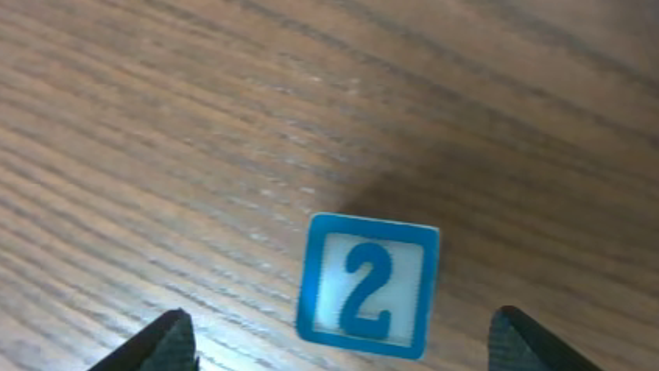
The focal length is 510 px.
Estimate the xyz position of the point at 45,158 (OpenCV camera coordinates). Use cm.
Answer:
(-8.9, -0.9, 15.9)

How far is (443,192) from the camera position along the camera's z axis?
143 millimetres

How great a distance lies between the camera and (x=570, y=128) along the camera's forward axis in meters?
0.14

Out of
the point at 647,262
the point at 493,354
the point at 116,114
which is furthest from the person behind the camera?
the point at 116,114

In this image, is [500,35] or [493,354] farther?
[500,35]

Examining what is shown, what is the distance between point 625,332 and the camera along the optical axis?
13.4 centimetres

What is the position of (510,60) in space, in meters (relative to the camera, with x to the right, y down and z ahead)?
(0.052, -0.036, 0.143)

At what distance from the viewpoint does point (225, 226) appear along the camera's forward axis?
15.0 centimetres

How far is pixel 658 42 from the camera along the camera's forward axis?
0.454 feet

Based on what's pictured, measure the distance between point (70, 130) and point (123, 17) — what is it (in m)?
0.04

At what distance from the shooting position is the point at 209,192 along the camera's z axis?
0.15m

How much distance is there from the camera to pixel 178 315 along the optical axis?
93mm

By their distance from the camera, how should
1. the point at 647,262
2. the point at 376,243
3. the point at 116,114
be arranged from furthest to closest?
1. the point at 116,114
2. the point at 647,262
3. the point at 376,243

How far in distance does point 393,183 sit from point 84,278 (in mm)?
97

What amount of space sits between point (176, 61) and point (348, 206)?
70 millimetres

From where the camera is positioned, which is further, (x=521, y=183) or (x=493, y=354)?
(x=521, y=183)

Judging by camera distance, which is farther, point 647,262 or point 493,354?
point 647,262

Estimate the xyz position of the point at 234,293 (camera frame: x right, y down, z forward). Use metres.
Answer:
(-0.027, 0.031, 0.148)

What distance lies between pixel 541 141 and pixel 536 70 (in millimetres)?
20

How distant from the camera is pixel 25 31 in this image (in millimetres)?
164

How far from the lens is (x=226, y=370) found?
146 mm

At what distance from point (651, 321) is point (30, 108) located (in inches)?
7.60

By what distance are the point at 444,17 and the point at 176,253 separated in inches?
4.15
